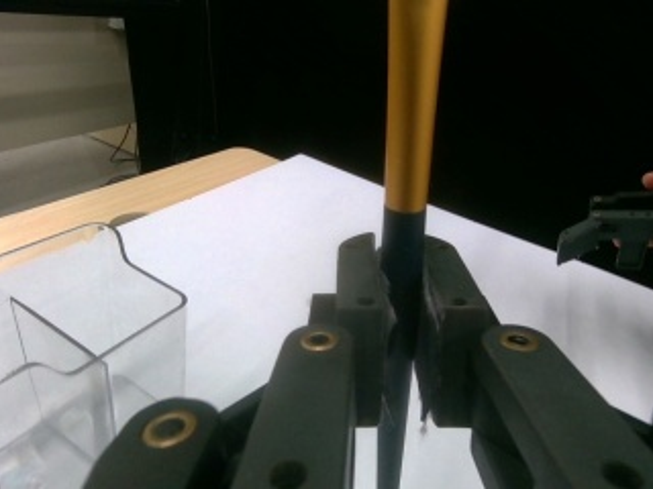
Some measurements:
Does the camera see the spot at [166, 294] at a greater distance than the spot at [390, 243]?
Yes.
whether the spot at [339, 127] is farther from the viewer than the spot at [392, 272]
Yes.
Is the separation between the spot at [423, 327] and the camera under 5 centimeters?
No.
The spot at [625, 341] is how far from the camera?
36.7 centimeters.
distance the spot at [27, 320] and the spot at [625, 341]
42.5 centimeters.
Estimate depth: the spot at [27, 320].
18.9 centimeters.
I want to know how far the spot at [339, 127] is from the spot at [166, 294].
102.7 centimeters.
